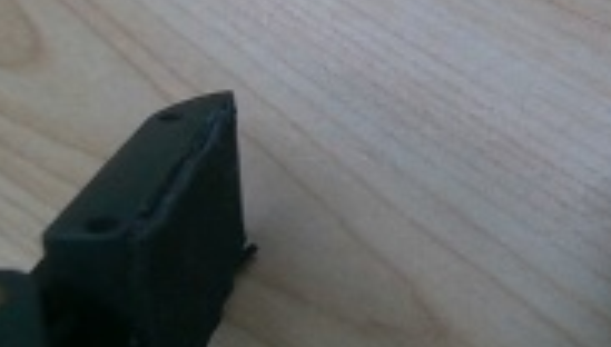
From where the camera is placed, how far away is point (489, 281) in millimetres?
104

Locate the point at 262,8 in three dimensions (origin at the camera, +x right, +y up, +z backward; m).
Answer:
(-0.007, 0.029, -0.127)

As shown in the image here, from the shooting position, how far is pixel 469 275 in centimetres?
10.5

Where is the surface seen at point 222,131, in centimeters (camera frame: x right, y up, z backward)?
(-0.9, 0.5, -8.6)

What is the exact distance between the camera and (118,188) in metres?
0.07

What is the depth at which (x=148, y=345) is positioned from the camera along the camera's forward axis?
69 mm

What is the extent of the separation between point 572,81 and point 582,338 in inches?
1.64

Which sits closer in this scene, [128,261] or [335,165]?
[128,261]

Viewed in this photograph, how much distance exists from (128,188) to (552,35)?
79 mm

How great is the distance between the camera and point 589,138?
0.365 ft

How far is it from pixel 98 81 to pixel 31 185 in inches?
0.77

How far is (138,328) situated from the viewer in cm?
6.8

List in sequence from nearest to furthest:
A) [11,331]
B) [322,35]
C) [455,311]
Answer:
[11,331] < [455,311] < [322,35]

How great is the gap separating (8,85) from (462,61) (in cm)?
7.5

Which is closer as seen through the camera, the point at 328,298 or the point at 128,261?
the point at 128,261

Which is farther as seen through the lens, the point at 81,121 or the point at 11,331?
the point at 81,121

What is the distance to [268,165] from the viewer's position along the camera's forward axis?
0.12 metres

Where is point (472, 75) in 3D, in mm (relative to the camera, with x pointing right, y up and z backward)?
(28, 16, -118)

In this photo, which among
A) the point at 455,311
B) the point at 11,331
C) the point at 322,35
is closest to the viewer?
the point at 11,331

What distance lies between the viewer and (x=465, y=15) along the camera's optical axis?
0.12 m

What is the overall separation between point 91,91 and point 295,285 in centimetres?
4.8

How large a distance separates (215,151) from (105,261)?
0.069ft

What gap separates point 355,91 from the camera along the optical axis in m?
0.12
